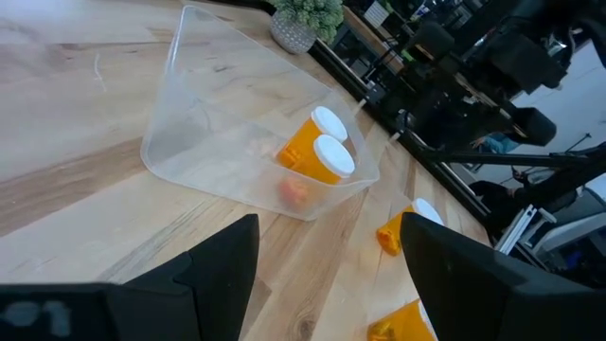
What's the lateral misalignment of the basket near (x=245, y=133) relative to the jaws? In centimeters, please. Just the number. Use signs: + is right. -7.6
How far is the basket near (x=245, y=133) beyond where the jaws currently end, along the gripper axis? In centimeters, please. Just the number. 23.2
